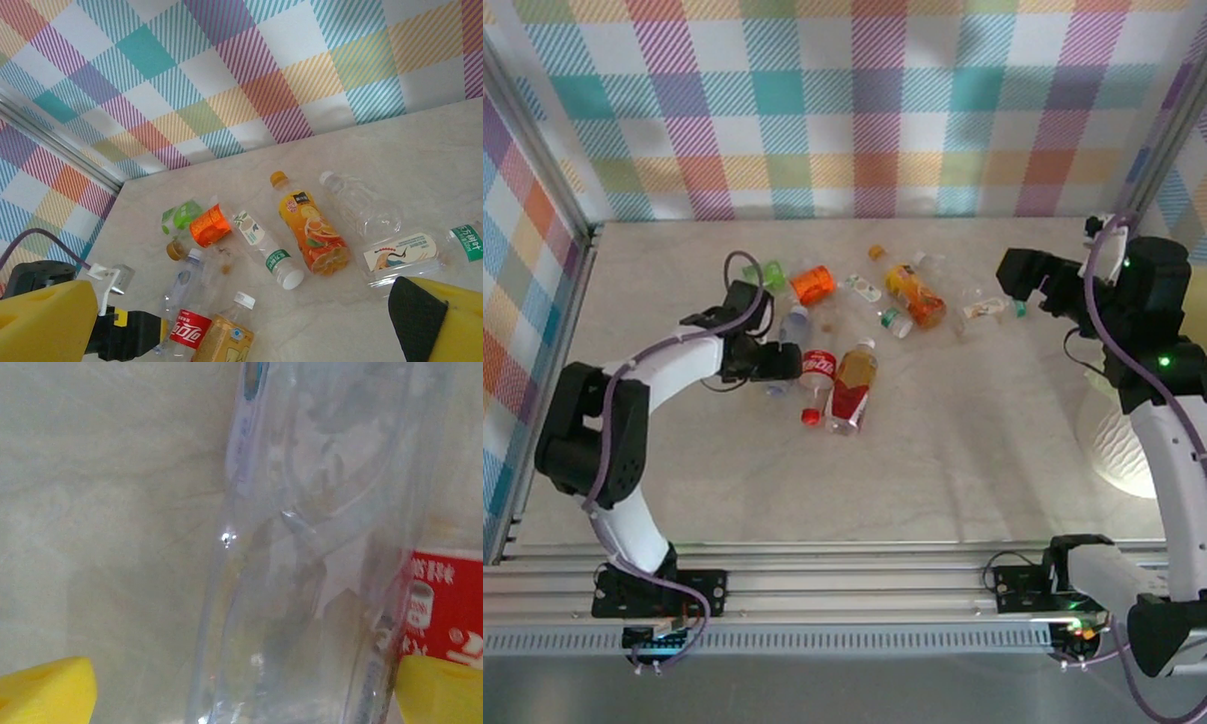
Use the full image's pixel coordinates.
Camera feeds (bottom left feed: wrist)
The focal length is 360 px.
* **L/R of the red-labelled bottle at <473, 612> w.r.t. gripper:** right
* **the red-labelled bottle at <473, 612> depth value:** 9 cm
